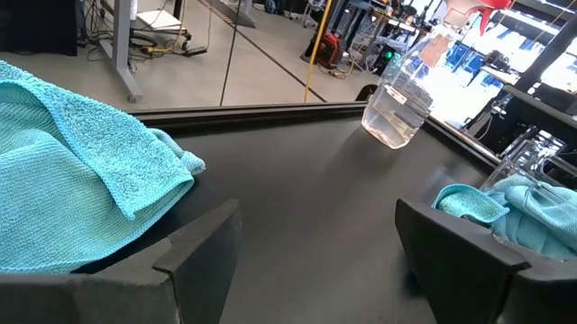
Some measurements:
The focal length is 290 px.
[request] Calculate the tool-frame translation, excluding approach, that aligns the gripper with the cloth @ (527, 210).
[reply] Right by 29.4 cm / down by 12.6 cm.
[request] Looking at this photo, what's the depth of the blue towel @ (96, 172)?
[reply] 20.0 cm.
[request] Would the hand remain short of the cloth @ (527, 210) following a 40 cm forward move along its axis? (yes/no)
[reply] No.
